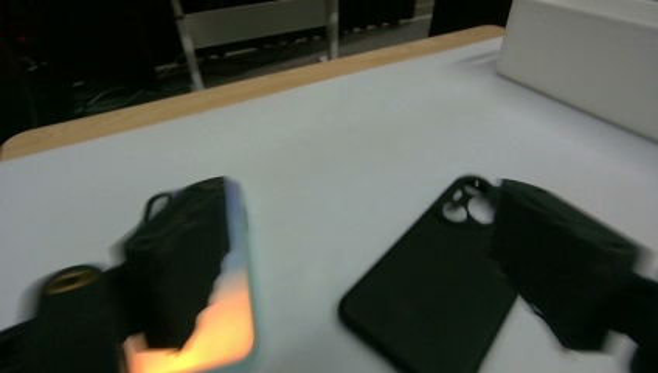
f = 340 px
[request] Straight-line distance, the surface at <481, 215> to the surface at <83, 131>?
[A] 0.419 meters [B] 0.272 meters
[reply] A
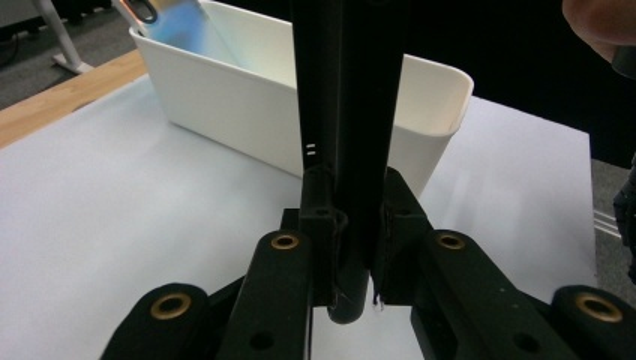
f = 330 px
[request] Straight-line distance, the surface at <0, 242> to the surface at <239, 105>?
[A] 0.200 meters [B] 0.346 meters
[reply] A
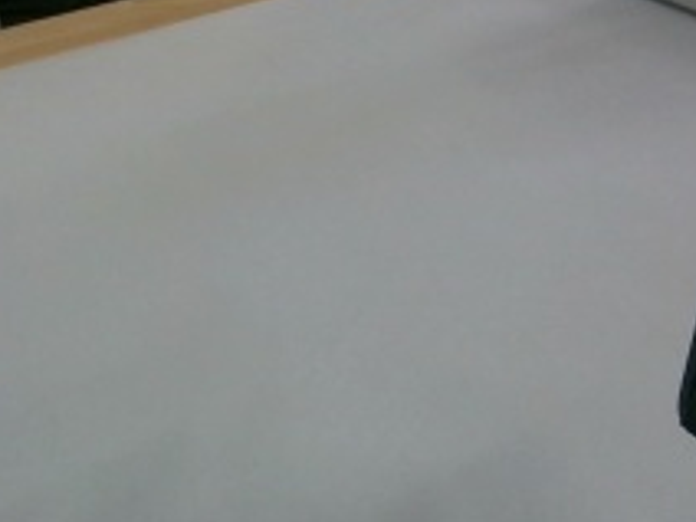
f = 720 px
[request] Straight-line distance, the surface at <543, 27> to the surface at <267, 47>?
[A] 0.093 meters [B] 0.157 meters
[reply] B
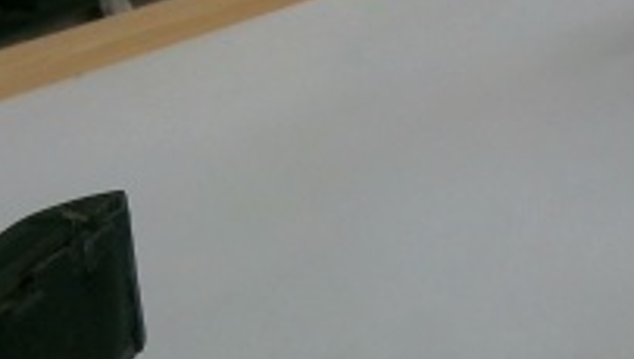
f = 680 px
[request] Straight-line distance, the surface at <14, 123> to the surface at <182, 266>?
[A] 0.083 meters [B] 0.143 meters
[reply] B
